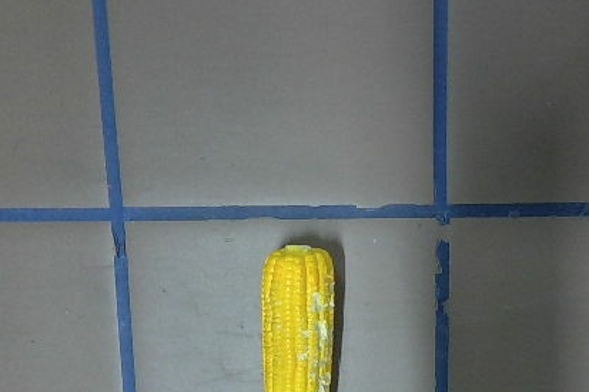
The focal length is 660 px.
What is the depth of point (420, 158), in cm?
47.7
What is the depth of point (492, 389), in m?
0.51
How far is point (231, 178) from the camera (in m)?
0.48
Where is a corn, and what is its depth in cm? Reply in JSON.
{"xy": [298, 277], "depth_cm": 44.8}
